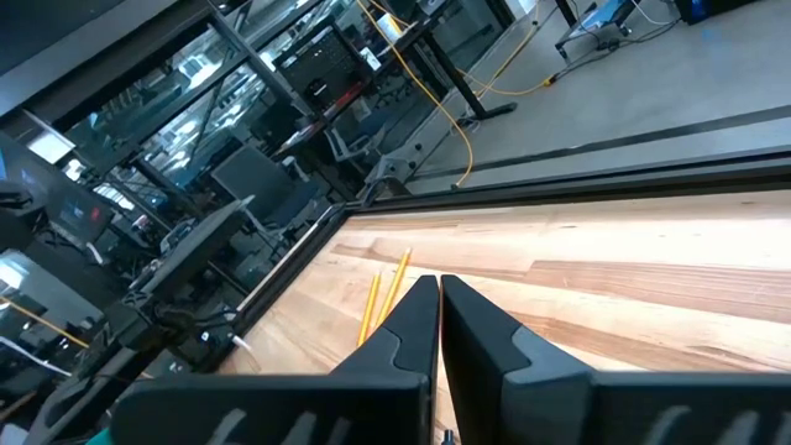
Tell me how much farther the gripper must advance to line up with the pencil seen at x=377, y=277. approx. 37.0 cm
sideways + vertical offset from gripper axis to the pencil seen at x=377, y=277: left 4.3 cm, down 19.5 cm
